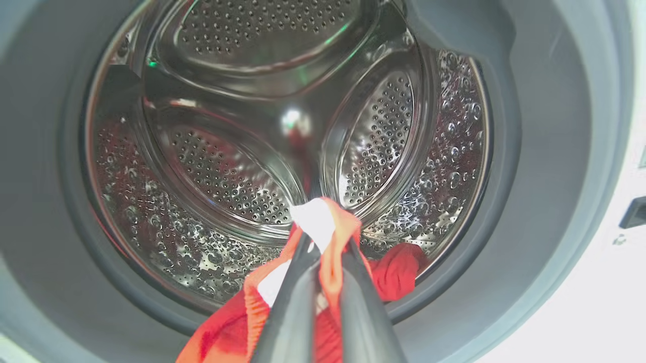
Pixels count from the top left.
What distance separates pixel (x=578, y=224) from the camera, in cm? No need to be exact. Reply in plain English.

Close to 13 centimeters.

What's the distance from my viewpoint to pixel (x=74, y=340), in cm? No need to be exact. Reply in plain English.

Close to 13 centimeters.

